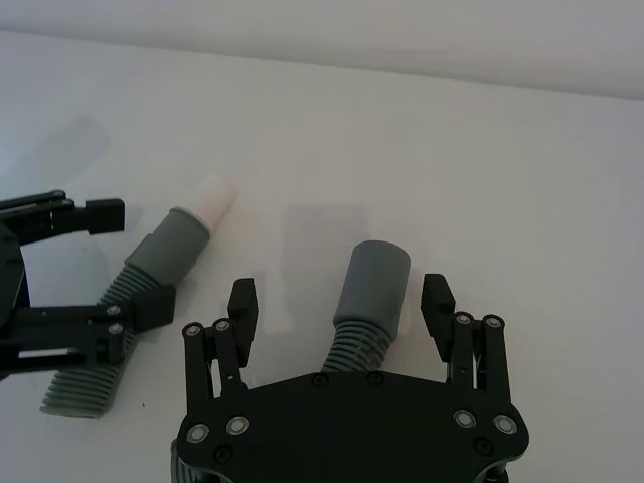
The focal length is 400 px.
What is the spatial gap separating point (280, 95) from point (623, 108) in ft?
0.706

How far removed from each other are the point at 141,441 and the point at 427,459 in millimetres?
136

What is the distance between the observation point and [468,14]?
0.247 m

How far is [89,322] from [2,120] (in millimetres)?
258

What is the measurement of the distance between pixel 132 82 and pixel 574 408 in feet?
1.124

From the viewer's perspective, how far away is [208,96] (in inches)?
11.09

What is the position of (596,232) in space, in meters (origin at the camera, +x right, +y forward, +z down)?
(0.137, 0.197, -0.004)

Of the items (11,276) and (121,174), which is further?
(121,174)

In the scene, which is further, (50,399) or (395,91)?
(395,91)

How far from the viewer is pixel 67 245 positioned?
229mm

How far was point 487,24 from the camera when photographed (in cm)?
24.8

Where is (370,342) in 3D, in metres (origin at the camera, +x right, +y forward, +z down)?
(0.017, 0.143, 0.037)

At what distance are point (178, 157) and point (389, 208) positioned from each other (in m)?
0.140

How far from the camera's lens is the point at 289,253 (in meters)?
0.210

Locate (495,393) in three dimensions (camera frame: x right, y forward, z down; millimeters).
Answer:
(52, 118, 46)

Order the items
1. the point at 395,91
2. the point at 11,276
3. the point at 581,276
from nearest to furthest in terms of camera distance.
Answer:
the point at 11,276
the point at 581,276
the point at 395,91

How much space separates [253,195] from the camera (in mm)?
232

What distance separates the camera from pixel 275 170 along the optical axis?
9.43 inches

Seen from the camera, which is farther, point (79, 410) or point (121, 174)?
point (121, 174)

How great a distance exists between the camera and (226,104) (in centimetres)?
27.5

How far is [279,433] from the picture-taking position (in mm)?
99

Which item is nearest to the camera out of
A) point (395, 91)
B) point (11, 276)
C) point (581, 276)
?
point (11, 276)

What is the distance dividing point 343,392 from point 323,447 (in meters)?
0.017
